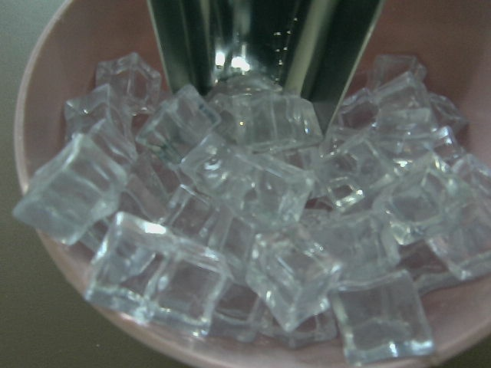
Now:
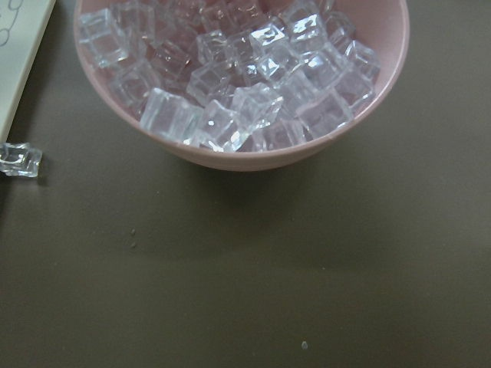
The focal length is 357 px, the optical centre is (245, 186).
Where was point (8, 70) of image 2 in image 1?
out of view
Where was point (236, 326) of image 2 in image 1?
out of view
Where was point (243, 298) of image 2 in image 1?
out of view
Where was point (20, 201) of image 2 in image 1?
out of view
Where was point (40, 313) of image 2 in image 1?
out of view
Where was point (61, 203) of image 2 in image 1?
out of view
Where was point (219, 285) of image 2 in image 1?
out of view
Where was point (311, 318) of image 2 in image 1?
out of view
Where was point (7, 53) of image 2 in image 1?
out of view
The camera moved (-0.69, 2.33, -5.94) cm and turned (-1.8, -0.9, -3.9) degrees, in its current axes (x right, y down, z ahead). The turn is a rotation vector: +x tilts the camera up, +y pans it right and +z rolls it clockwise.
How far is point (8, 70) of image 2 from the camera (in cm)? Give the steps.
Same point in image 1: out of view, so can't triangulate
Estimated depth ≈ 29.2 cm
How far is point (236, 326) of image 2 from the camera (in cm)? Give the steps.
Same point in image 1: out of view, so can't triangulate
Estimated depth ≈ 23.7 cm
